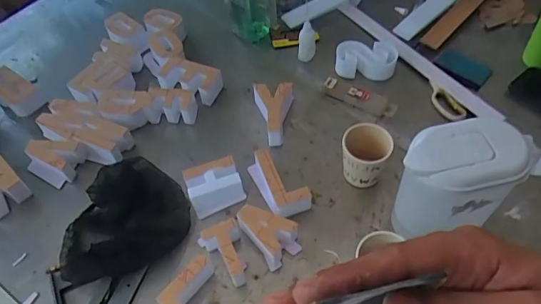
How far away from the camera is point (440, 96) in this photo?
2.641ft

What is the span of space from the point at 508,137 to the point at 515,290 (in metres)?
0.402

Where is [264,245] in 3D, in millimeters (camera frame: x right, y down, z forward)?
(-9, 135, 629)

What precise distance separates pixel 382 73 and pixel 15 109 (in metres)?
0.717

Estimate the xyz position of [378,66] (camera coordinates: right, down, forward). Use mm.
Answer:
(207, -163, 836)

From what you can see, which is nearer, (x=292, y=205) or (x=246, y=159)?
(x=292, y=205)

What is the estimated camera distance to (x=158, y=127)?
0.831m

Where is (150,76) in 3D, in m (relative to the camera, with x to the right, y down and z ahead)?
(-0.254, -0.160, 0.929)

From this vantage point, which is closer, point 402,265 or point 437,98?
point 402,265

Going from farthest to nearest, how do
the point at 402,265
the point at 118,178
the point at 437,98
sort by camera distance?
the point at 437,98 > the point at 118,178 > the point at 402,265

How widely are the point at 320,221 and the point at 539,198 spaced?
13.46 inches

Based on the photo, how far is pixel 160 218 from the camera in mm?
675

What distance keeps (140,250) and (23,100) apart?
433mm

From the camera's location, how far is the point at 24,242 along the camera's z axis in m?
0.704

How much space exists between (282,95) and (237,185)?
0.200 metres

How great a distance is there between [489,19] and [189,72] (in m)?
0.632

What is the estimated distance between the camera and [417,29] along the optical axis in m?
0.874

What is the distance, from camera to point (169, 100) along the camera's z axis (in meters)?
0.805

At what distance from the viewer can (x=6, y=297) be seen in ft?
2.106

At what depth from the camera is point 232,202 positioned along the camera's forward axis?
2.316 ft

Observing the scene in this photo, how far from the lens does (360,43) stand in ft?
2.753

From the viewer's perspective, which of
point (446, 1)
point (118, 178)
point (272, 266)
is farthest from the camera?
point (446, 1)

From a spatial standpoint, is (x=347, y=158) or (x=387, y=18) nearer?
(x=347, y=158)
